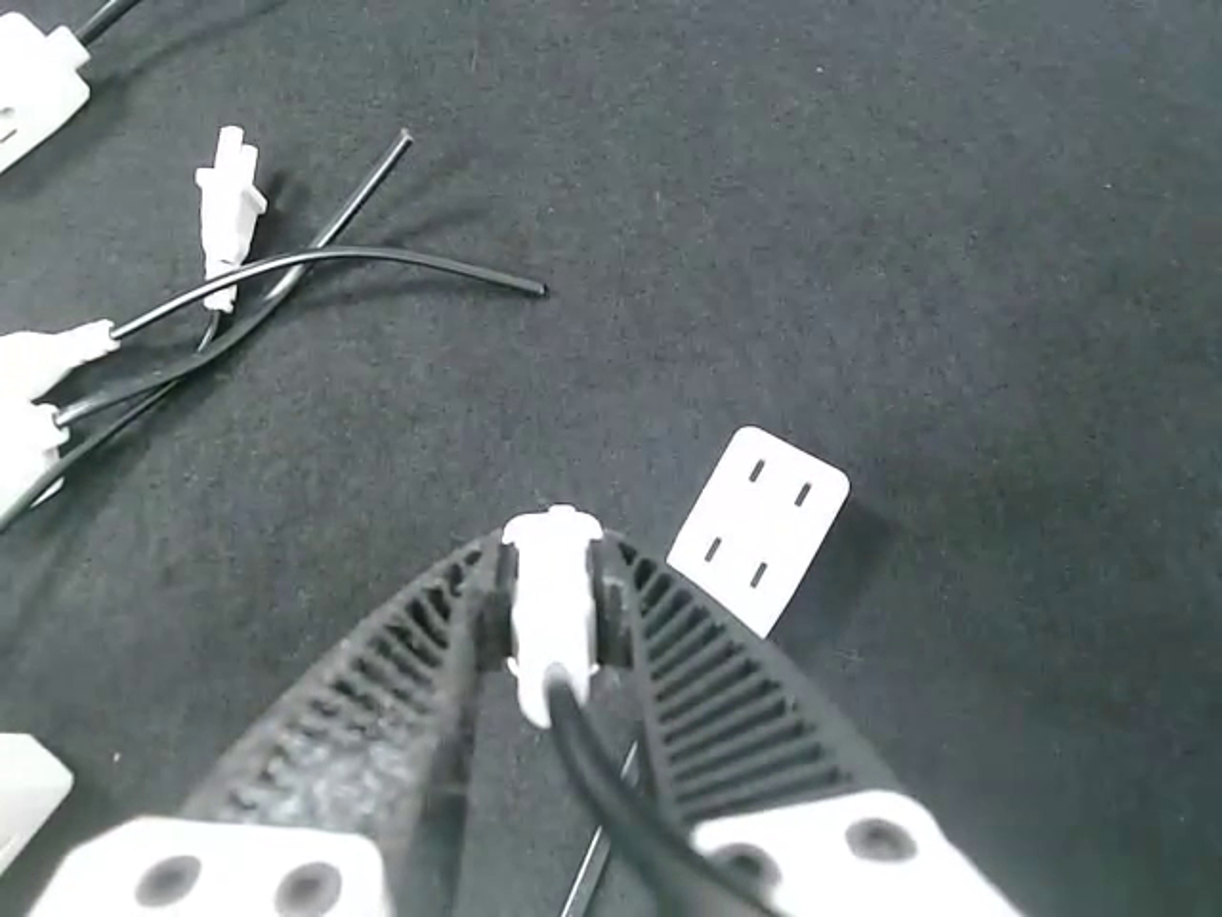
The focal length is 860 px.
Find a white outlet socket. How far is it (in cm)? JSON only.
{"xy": [766, 522], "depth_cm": 19.8}
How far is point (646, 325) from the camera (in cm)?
24.3
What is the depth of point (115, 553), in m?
0.24
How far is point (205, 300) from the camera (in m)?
0.25
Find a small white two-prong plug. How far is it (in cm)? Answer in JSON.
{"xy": [554, 608], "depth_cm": 12.0}
